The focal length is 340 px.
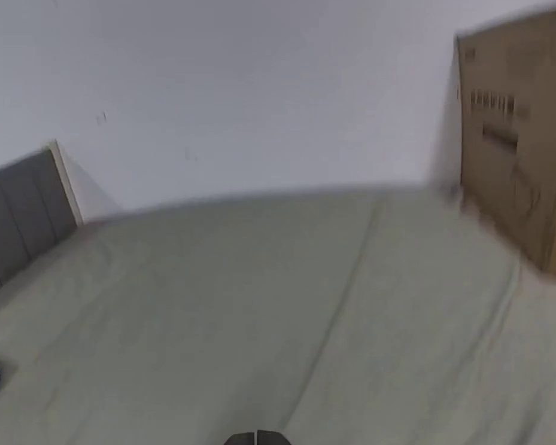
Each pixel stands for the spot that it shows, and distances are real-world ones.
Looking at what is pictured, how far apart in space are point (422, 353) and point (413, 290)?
5.99 inches

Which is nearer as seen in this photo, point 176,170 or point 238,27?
point 238,27

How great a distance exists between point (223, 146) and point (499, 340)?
39.93 inches

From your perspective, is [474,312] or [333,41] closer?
[474,312]

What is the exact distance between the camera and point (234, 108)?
3.675ft

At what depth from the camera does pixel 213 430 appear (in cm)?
33.0

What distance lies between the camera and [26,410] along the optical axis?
0.362 meters

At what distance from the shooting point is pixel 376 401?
1.139 feet

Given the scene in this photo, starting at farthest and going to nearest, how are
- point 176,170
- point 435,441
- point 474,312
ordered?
point 176,170 > point 474,312 > point 435,441

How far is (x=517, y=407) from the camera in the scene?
299 mm

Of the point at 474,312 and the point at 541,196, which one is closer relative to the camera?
the point at 474,312

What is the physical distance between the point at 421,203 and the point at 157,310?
30.05 inches

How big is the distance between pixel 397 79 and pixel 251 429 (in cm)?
105.8

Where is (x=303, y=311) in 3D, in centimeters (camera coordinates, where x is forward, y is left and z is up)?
(52.7, -4.1, -14.1)

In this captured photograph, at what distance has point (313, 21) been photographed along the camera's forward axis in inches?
38.48

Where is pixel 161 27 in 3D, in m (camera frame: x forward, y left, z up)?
(1.031, 0.376, 0.694)

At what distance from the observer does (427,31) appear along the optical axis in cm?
92.9

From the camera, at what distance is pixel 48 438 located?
0.315 m

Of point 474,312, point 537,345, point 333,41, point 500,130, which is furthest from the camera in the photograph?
point 333,41

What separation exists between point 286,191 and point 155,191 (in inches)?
20.00

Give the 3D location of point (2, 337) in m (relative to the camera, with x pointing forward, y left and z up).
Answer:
(0.559, 0.619, -0.225)

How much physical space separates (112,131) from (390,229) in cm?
105.5

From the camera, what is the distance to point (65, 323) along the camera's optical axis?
58.5 cm
